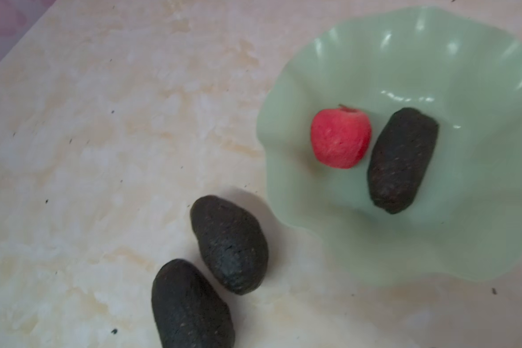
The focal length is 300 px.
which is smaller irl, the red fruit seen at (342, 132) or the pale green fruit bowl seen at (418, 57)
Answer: the red fruit
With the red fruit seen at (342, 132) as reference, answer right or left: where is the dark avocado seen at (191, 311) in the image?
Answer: left
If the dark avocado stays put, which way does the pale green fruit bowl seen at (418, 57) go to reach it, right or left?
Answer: left
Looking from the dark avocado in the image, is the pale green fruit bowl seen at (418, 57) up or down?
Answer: up
